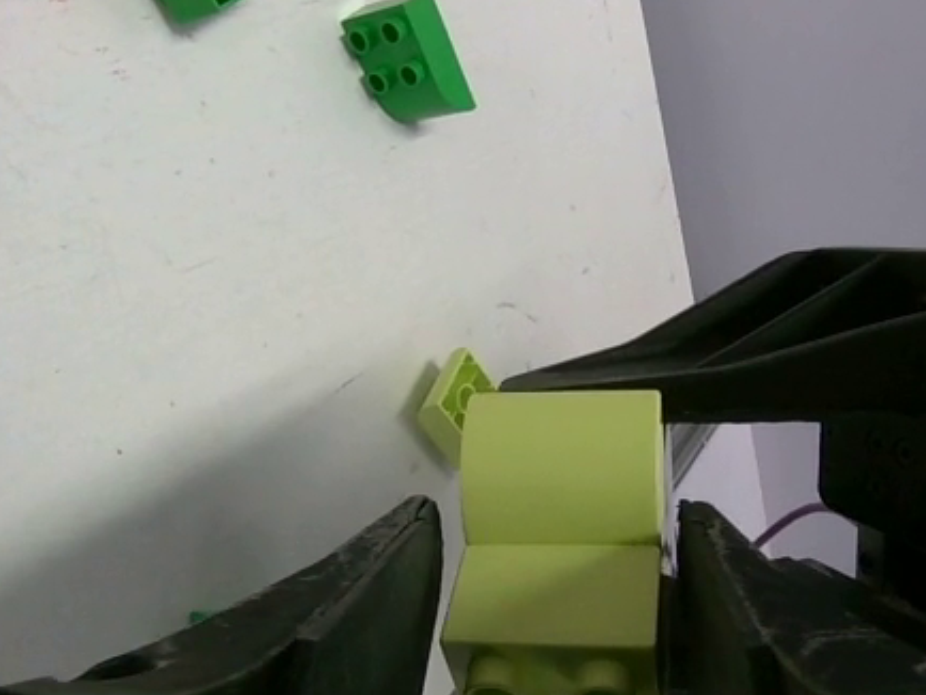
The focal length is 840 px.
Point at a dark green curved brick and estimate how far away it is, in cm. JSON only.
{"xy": [397, 37], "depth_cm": 30.7}
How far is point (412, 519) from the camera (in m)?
0.13
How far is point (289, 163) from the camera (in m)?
0.30
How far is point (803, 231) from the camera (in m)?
0.63
